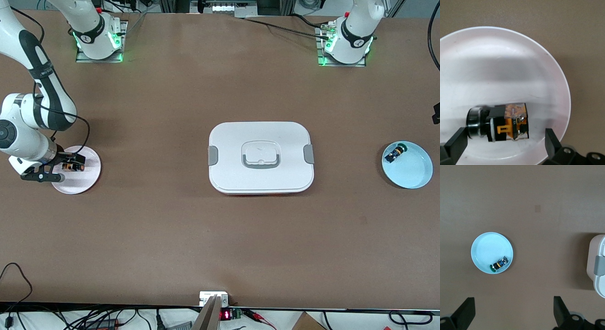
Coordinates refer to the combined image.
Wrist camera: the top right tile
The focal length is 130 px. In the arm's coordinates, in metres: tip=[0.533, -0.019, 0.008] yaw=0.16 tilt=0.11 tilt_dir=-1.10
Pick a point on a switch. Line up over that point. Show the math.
Switch: pixel (499, 124)
Going straight down, the gripper lands at: (507, 131)
Error right in the image: about -0.007 m
Error up in the image: about 0.022 m
Image right, in the arm's axes = (cos(yaw), sin(yaw)) = (cos(0.16), sin(0.16)) = (0.987, 0.159)
Image up, in the arm's axes = (-sin(yaw), cos(yaw)) = (-0.159, 0.987)
Move = error right * image right + error up * image up = -0.007 * (0.987, 0.159) + 0.022 * (-0.159, 0.987) = (-0.010, 0.021) m
New position = tip + move = (0.533, -0.019) + (-0.010, 0.021) = (0.523, 0.002) m
Length of the move = sqrt((-0.010)^2 + 0.021^2) = 0.023 m
Already lined up (within 0.02 m)? 0.023 >= 0.02, so no
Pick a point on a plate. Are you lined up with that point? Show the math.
Plate: pixel (487, 61)
Going straight down, the gripper lands at: (507, 131)
Error right in the image: about -0.020 m
Error up in the image: about 0.084 m
Image right, in the arm's axes = (cos(yaw), sin(yaw)) = (cos(0.16), sin(0.16)) = (0.987, 0.159)
Image up, in the arm's axes = (-sin(yaw), cos(yaw)) = (-0.159, 0.987)
Move = error right * image right + error up * image up = -0.020 * (0.987, 0.159) + 0.084 * (-0.159, 0.987) = (-0.033, 0.080) m
New position = tip + move = (0.533, -0.019) + (-0.033, 0.080) = (0.500, 0.061) m
Length of the move = sqrt((-0.033)^2 + 0.080^2) = 0.087 m
Lined up (within 0.02 m)? 0.087 >= 0.02, so no
